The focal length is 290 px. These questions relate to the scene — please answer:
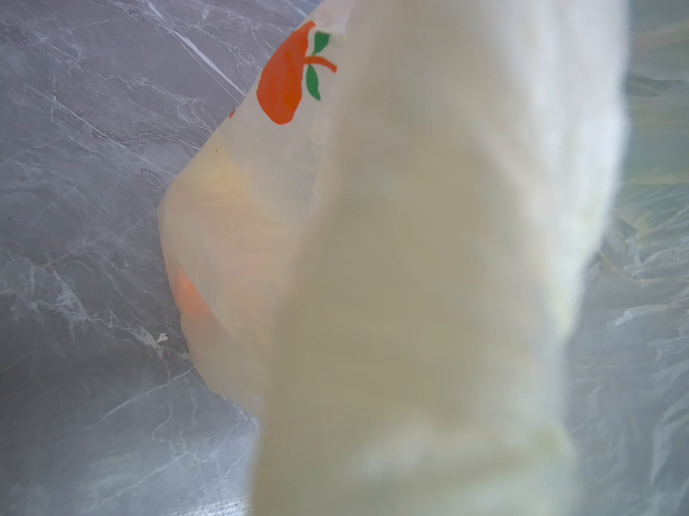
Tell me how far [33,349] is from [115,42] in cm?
25.5

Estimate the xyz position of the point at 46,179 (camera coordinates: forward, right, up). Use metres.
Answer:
(0.228, -0.232, 0.058)

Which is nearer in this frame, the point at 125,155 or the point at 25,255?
the point at 25,255

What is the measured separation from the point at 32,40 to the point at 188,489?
1.205 feet

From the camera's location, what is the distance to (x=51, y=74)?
24.7 cm

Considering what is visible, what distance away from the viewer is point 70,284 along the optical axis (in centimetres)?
21.6

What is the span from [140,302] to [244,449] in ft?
0.427

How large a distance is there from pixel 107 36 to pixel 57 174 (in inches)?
5.34

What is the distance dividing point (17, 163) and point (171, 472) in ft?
0.812

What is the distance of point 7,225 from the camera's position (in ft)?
0.704

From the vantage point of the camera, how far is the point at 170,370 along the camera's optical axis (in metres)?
0.219

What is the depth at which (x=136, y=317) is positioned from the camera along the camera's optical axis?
221 mm

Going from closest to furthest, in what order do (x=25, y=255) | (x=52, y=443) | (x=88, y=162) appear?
(x=52, y=443)
(x=25, y=255)
(x=88, y=162)

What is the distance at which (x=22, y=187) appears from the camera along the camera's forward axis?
8.76 inches

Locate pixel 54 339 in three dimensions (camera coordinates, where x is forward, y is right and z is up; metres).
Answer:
(0.206, -0.203, -0.053)

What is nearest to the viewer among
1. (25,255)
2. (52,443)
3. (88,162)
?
(52,443)

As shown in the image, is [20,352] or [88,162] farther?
[88,162]

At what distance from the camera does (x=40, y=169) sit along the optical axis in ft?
0.749

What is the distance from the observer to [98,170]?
9.39 inches

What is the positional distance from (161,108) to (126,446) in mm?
257

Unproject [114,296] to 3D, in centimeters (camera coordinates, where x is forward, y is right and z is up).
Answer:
(22.1, -17.3, -2.7)

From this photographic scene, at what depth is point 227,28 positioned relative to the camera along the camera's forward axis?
0.302 meters
